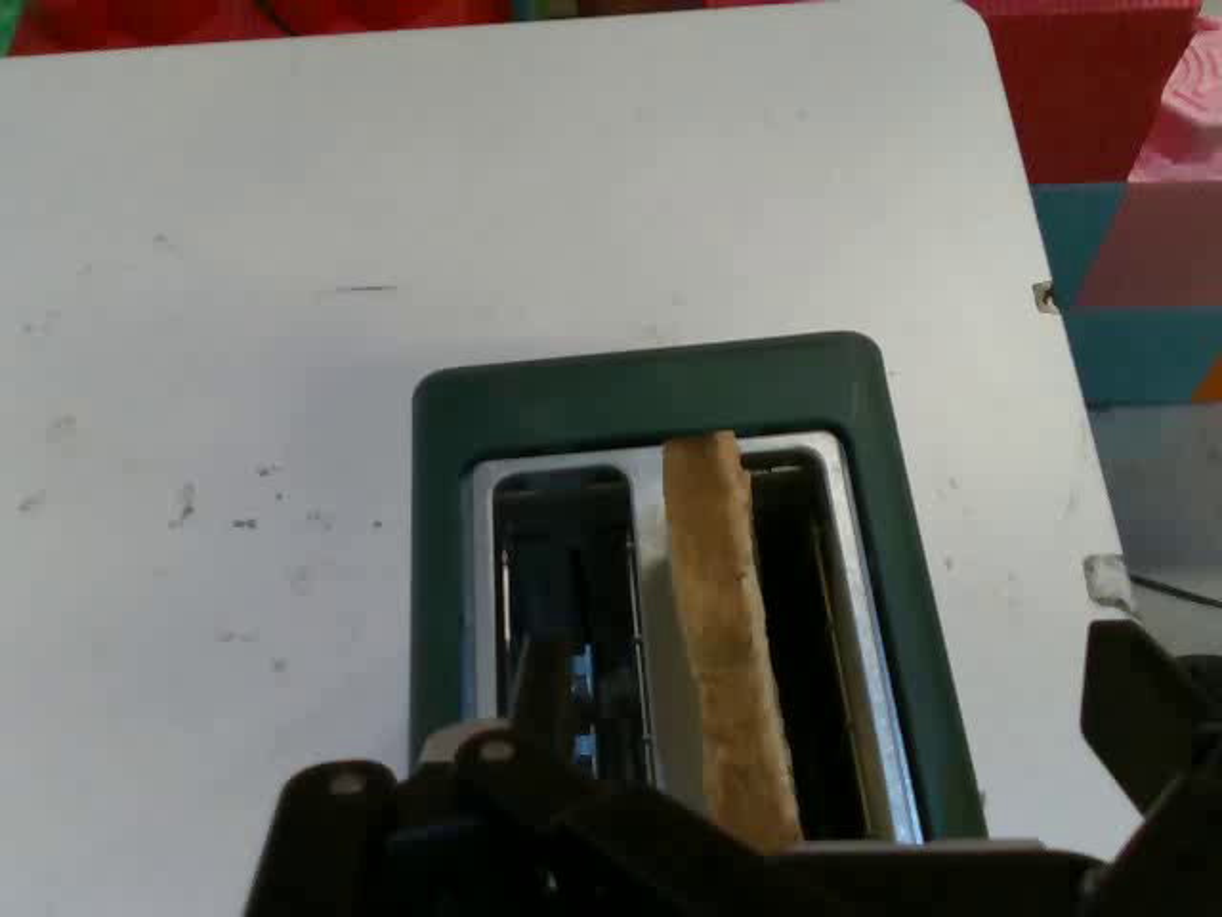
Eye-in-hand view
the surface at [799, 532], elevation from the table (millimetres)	139
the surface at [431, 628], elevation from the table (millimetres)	160
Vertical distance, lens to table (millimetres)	420
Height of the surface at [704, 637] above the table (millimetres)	217
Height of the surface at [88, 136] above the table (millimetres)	0
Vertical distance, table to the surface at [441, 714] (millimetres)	160
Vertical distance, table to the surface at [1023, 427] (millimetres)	0
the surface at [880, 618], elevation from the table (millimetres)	160
